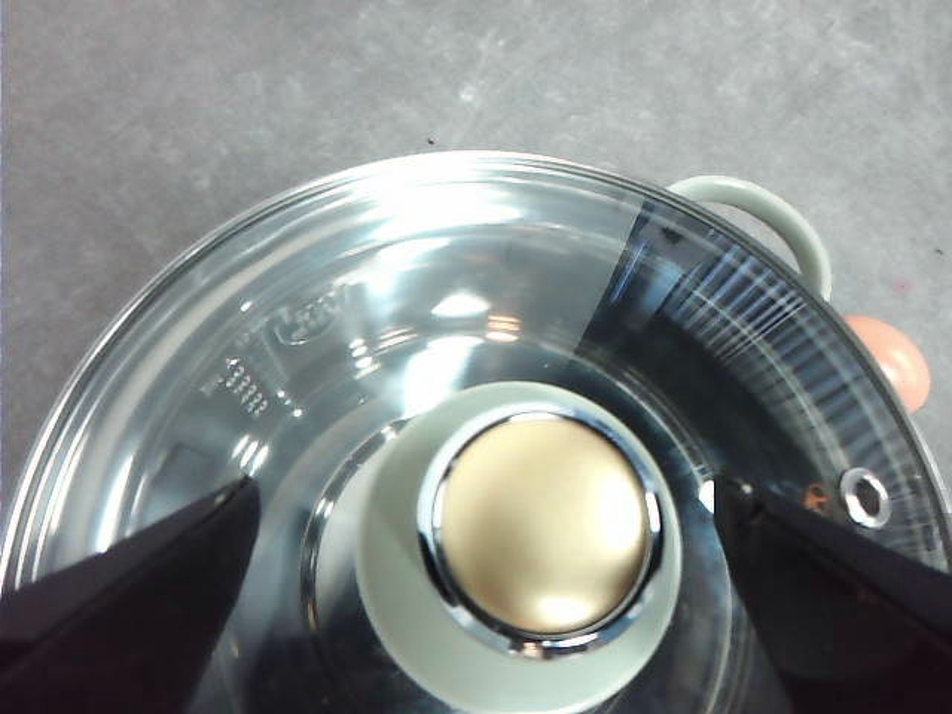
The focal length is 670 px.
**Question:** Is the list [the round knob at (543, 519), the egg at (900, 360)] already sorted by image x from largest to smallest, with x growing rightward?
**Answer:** no

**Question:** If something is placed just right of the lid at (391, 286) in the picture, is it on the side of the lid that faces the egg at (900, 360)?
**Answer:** yes

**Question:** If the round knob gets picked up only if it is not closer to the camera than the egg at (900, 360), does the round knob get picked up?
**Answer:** no

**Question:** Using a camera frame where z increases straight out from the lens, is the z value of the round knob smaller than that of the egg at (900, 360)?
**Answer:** yes

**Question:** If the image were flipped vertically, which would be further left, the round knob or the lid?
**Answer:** the lid

